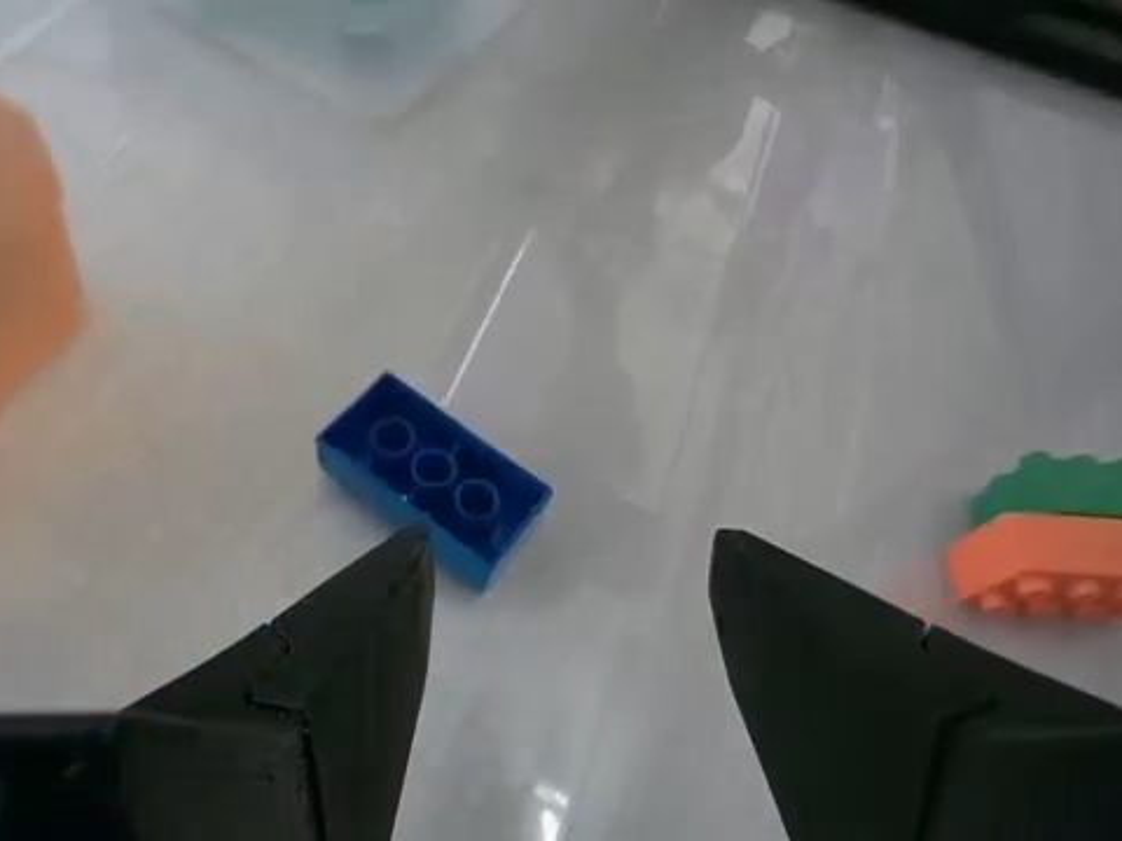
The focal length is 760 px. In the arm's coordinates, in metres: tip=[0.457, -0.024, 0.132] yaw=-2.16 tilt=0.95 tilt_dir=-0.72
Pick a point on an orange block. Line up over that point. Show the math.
Orange block: pixel (1074, 568)
Where the gripper would land: (471, 735)
Gap right in the image ≈ 0.172 m
Gap up in the image ≈ 0.044 m
Image right, in the arm's axes = (cos(yaw), sin(yaw)) = (cos(-2.16), sin(-2.16)) = (-0.556, -0.831)
Image up, in the arm's axes = (-sin(yaw), cos(yaw)) = (0.831, -0.556)
Move = gap right * image right + gap up * image up = 0.172 * (-0.556, -0.831) + 0.044 * (0.831, -0.556) = (-0.059, -0.167) m
New position = tip + move = (0.457, -0.024) + (-0.059, -0.167) = (0.398, -0.191) m
Distance to move = sqrt((-0.059)^2 + (-0.167)^2) = 0.177 m
Lined up before the move (within 0.02 m)? 0.177 >= 0.02, so no
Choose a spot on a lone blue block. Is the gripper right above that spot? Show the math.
Lone blue block: pixel (435, 477)
Where the gripper would land: (471, 735)
Gap right in the image ≈ -0.015 m
Gap up in the image ≈ 0.068 m
Image right, in the arm's axes = (cos(yaw), sin(yaw)) = (cos(-2.16), sin(-2.16)) = (-0.556, -0.831)
Image up, in the arm's axes = (-sin(yaw), cos(yaw)) = (0.831, -0.556)
Move = gap right * image right + gap up * image up = -0.015 * (-0.556, -0.831) + 0.068 * (0.831, -0.556) = (0.065, -0.025) m
New position = tip + move = (0.457, -0.024) + (0.065, -0.025) = (0.522, -0.049) m
Distance to move = sqrt(0.065^2 + (-0.025)^2) = 0.070 m
Lined up (within 0.02 m)? 0.070 >= 0.02, so no
